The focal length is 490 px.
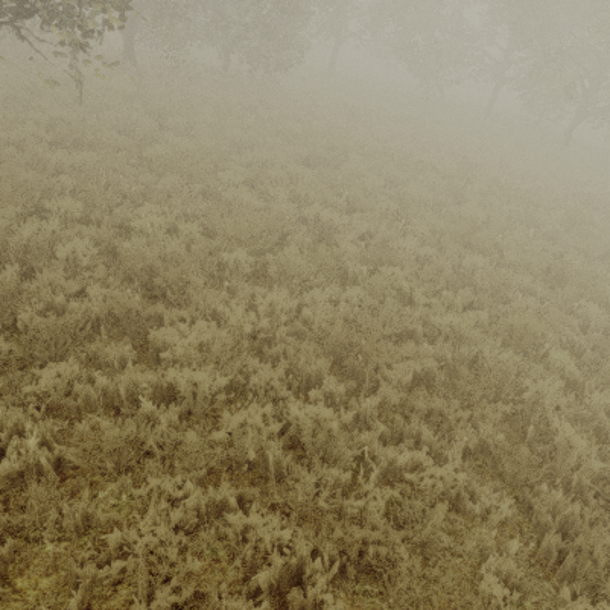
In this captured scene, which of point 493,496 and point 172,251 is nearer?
point 493,496

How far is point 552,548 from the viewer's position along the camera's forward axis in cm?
422

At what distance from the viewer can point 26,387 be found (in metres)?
4.84

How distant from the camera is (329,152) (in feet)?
46.0

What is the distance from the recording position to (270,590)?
3.83m

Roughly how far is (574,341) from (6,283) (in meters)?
7.59

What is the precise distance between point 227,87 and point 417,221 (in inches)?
509

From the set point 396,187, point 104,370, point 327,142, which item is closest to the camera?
point 104,370

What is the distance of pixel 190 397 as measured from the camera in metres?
5.02

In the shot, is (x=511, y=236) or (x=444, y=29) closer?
(x=511, y=236)

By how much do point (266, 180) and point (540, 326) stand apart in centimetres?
670

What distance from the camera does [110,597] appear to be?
3851mm

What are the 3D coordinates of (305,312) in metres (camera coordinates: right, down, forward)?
(0.04, 0.08, 6.69)

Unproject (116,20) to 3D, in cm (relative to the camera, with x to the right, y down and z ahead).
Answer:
(-337, -519, 893)

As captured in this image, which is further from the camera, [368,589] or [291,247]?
[291,247]

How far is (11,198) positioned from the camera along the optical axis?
7855 millimetres

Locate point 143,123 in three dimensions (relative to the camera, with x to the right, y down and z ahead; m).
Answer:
(-4.16, -4.83, 13.14)

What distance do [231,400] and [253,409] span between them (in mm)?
653

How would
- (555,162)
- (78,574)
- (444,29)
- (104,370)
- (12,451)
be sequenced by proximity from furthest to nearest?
(444,29)
(555,162)
(104,370)
(12,451)
(78,574)

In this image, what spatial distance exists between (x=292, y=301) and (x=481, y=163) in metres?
12.6

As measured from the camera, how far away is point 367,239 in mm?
9198

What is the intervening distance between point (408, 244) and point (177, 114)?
29.8 feet

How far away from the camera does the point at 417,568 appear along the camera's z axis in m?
3.45
